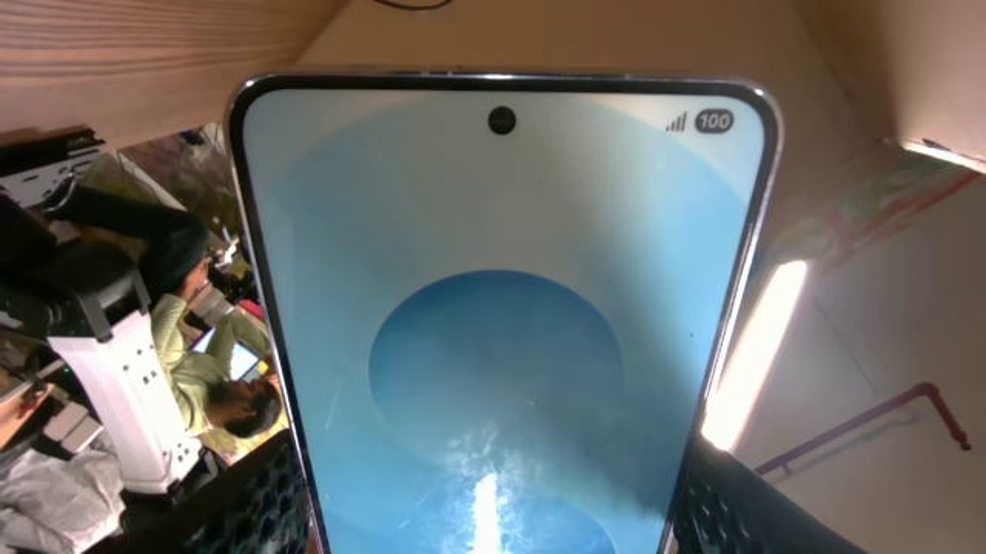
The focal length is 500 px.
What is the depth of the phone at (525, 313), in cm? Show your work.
True size ≈ 7.2 cm
Endpoints: (268, 313), (732, 313)
Size in pixels = 732 - 268 = 464 px
Distance from the camera = focal length × true size / size in pixels = 500 × 7.2 / 464 = 7.8 cm
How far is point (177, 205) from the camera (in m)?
1.977
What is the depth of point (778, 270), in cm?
228.3
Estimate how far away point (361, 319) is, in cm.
7.8
